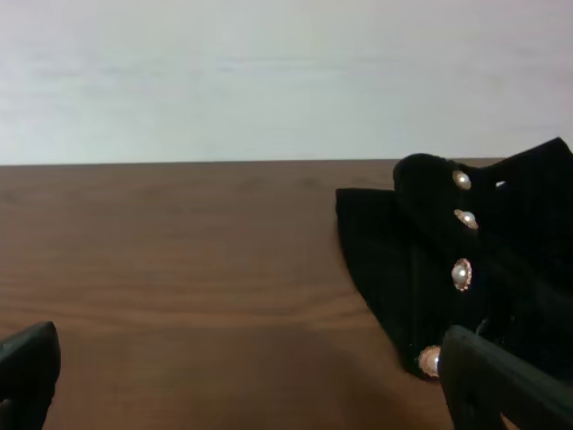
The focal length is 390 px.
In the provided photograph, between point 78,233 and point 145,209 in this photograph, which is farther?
point 145,209

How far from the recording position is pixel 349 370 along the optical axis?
0.291m

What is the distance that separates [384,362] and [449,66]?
1.494ft

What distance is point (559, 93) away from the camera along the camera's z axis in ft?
2.012

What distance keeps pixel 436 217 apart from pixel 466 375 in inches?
11.40

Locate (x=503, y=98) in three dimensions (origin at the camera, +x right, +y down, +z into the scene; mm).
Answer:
(322, -174, 609)

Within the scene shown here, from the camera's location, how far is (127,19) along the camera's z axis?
1.641 feet

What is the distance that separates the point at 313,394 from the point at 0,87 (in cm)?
59.2

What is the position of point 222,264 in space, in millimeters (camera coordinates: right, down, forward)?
(-66, 51, 392)

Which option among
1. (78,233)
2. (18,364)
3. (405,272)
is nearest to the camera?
(18,364)

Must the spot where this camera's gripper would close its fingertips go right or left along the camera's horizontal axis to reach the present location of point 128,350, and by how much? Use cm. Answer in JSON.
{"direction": "left", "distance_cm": 11.4}

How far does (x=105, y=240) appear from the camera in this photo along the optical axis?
0.418 meters

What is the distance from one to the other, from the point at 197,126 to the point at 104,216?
0.205 meters

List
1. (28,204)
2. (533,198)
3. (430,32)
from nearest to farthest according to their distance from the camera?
1. (533,198)
2. (28,204)
3. (430,32)

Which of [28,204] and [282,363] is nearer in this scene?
[282,363]

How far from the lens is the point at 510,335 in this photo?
0.271 meters

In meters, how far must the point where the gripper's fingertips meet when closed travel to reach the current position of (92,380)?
0.233

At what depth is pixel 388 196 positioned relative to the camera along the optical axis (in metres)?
0.453

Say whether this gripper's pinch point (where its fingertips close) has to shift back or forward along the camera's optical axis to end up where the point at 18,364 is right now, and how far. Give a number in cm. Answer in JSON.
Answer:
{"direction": "back", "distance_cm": 2.0}

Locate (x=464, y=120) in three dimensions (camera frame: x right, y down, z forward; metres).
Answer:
(0.272, -0.146, 0.620)

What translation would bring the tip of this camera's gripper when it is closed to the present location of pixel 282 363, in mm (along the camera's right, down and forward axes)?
(6, 78, 198)

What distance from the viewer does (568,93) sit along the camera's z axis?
0.615 metres

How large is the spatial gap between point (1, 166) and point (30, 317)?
1.264 feet

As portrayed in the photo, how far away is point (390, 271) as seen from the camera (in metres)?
0.356

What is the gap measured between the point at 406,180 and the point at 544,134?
0.380 metres

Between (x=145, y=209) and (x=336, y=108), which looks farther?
(x=336, y=108)

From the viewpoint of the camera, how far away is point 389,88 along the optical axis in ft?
1.919
